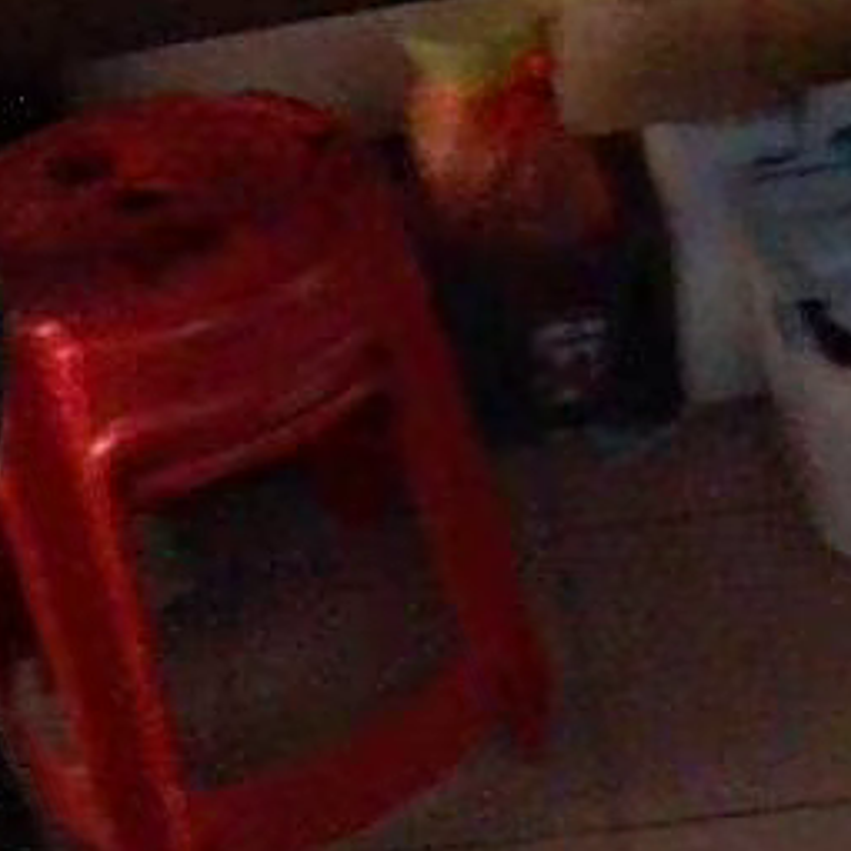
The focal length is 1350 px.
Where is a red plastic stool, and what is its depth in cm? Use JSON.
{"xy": [211, 288], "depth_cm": 76.3}
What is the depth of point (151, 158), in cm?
87.7
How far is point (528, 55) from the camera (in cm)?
117.2
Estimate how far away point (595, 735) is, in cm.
98.5
